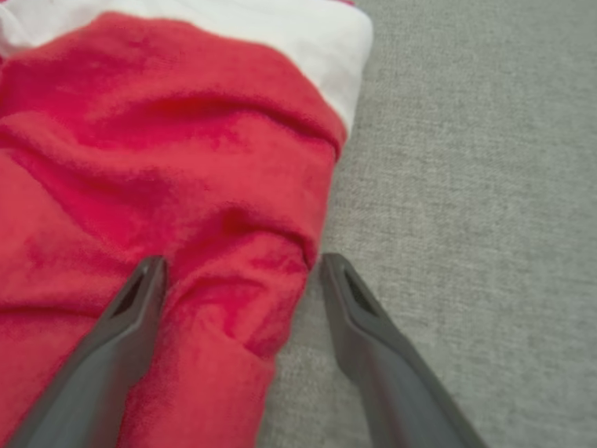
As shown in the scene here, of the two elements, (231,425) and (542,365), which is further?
(542,365)

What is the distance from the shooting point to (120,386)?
0.229 feet

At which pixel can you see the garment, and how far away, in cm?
(41, 188), 9.6 cm

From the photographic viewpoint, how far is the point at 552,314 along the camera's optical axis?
0.107 metres

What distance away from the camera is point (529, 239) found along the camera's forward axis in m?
0.120

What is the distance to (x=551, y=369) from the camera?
0.325ft

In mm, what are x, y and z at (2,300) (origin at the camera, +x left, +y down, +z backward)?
(72, 19, -83)

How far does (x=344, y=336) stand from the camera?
0.293ft

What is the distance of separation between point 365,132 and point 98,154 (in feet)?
0.295

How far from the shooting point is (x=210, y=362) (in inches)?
3.17

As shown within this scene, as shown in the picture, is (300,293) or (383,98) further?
(383,98)

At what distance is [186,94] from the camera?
0.097m

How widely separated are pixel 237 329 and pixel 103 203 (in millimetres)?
50

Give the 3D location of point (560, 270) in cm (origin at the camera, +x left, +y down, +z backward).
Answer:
(-6.9, 1.2, -11.5)

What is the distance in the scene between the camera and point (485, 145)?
0.466 ft

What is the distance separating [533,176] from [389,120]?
0.157ft

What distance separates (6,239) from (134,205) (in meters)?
0.034

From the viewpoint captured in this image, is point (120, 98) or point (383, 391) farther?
point (120, 98)
